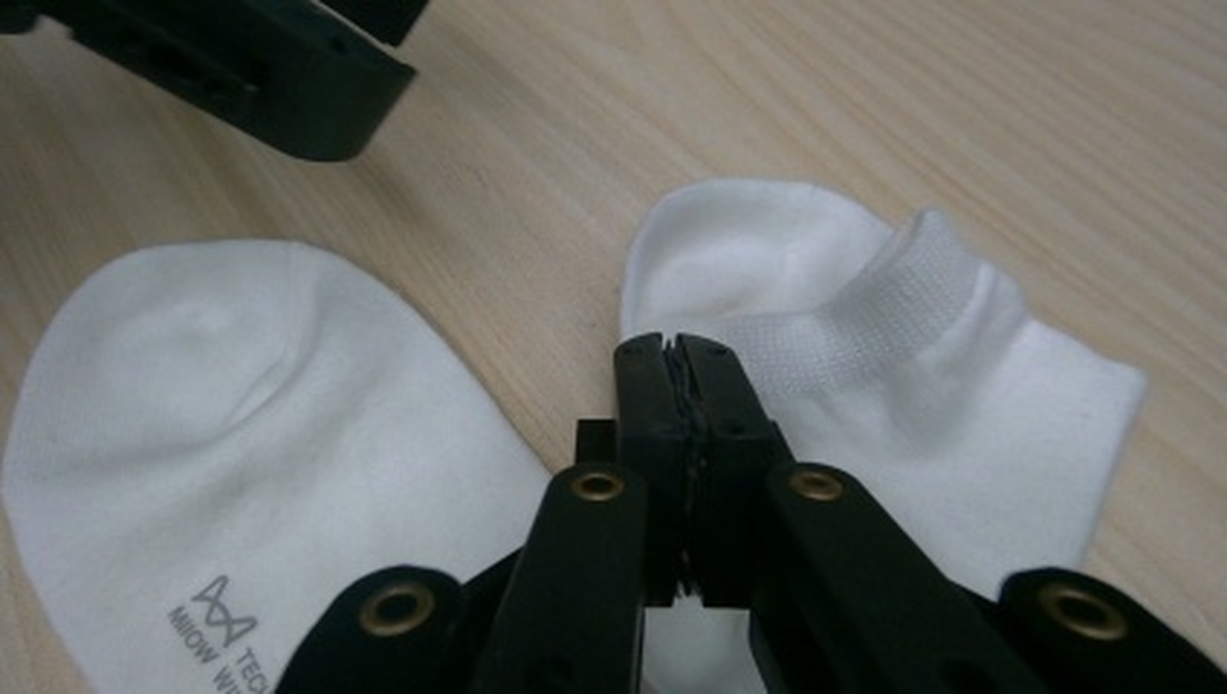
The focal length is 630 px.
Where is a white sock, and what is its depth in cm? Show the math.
Position in the image: (927, 391)
Edges: (672, 194), (1098, 508)
Apparent size = sqrt((1098 - 672)**2 + (508 - 194)**2) = 529 px
Actual size ~ 8.4 cm
Distance from the camera = focal length * actual size / apparent size = 630 * 8.4 / 529 = 10.0 cm
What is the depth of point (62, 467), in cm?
12.3
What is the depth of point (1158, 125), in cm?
16.6
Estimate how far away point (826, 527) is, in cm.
6.0
